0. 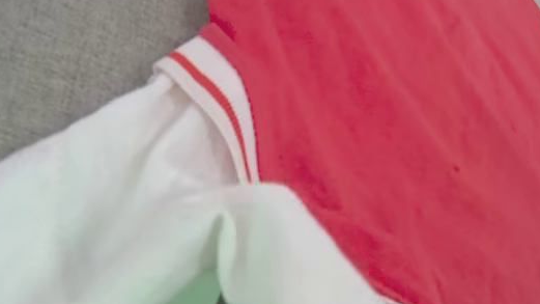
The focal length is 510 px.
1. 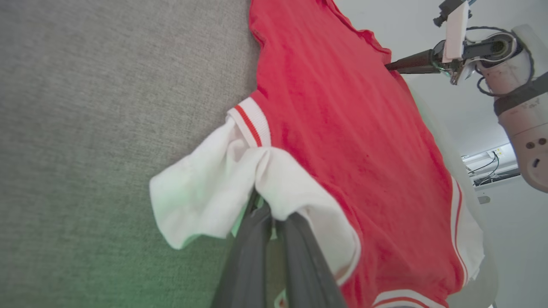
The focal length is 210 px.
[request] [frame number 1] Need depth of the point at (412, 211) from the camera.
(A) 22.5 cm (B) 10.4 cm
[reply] (A) 22.5 cm
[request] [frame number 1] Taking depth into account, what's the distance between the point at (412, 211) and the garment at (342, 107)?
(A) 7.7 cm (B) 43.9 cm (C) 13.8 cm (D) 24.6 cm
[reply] (C) 13.8 cm
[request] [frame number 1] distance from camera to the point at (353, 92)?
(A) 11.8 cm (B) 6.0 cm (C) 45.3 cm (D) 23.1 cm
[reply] (D) 23.1 cm
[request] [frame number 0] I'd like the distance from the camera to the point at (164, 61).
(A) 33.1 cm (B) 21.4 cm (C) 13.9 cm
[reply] (C) 13.9 cm
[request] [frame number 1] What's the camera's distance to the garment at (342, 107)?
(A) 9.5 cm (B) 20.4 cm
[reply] (B) 20.4 cm
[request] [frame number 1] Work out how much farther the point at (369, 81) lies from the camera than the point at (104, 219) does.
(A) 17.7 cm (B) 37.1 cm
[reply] (A) 17.7 cm
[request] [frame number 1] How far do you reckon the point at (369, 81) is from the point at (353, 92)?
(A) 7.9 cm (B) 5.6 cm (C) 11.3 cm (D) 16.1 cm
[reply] (B) 5.6 cm
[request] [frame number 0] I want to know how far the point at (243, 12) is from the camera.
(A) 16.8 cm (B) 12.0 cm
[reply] (A) 16.8 cm
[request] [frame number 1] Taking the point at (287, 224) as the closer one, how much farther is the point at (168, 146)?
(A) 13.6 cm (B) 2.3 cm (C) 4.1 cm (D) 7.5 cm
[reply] (C) 4.1 cm
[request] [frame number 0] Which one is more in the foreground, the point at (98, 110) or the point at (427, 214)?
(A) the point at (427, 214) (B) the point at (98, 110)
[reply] (B) the point at (98, 110)
